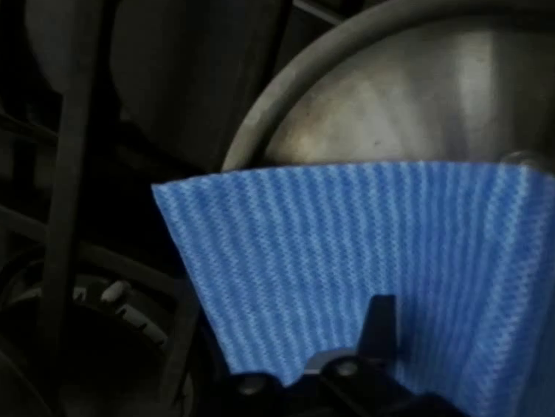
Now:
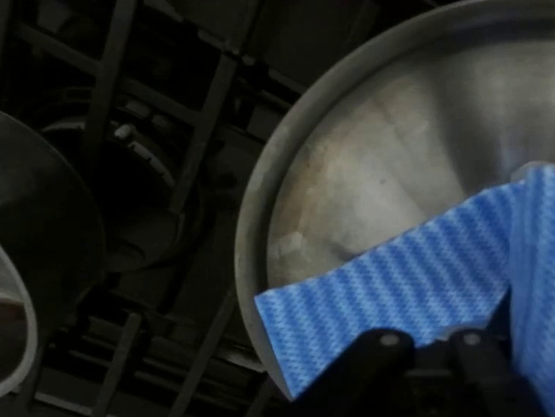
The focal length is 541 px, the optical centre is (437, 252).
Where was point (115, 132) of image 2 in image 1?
[103, 294]
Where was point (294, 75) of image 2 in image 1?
hidden
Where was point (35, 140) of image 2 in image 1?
out of view
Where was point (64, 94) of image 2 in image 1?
[40, 251]
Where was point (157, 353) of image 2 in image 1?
out of view
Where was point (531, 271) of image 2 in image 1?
moved
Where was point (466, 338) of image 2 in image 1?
on the gripper
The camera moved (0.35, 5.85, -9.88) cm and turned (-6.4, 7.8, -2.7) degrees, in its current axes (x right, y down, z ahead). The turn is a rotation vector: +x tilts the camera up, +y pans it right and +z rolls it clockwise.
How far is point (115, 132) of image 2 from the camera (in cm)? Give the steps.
In image 1: (103, 294)
Lens distortion: small
Corrected for the turn = (103, 294) rotated by (6.4, -7.8, 2.7) degrees = (-9, 215)
Parallax in x = -9 - 115 = -124 px
Pixels from centre = -9 - 437 = -446 px
Depth = (focal length * move right - pixels from centre * move ahead) / parallax = (541 * 0.35 - (-446) * (-9.88)) / (-124) = (189.35 - 4406.48) / (-124) = -4217.13 / (-124) = 34.0 cm
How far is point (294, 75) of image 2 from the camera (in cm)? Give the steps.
In image 1: hidden, so can't triangulate
Depth ≈ 30.3 cm
